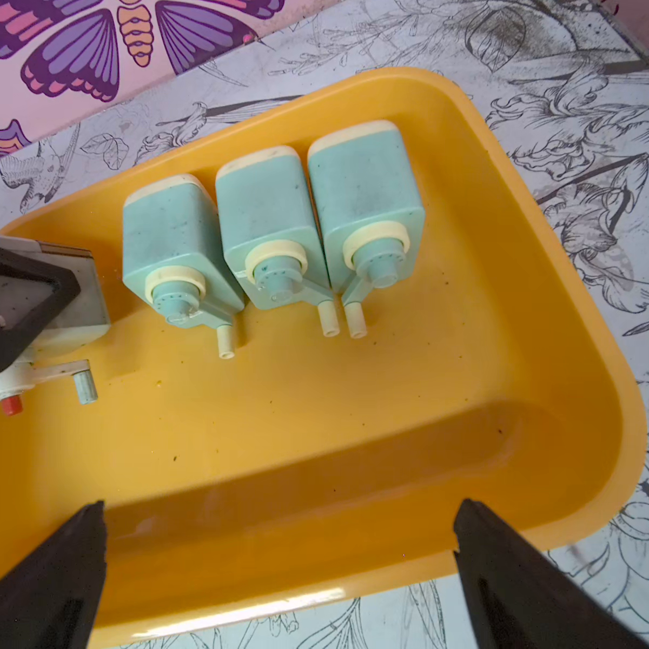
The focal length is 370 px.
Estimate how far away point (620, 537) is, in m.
0.18
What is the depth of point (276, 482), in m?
0.23
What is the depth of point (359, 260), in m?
0.19
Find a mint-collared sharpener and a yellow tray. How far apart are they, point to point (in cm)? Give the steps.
Mint-collared sharpener: pixel (359, 167), depth ~ 19.5 cm
Yellow tray: pixel (284, 492), depth ~ 22.6 cm
Gap in the image plane ~ 18.0 cm
Depth gap = 22.6 - 19.5 = 3.1 cm
Total distance = sqrt(gap in the image plane**2 + depth gap**2) = sqrt(18.0**2 + 3.1**2) = 18.3 cm
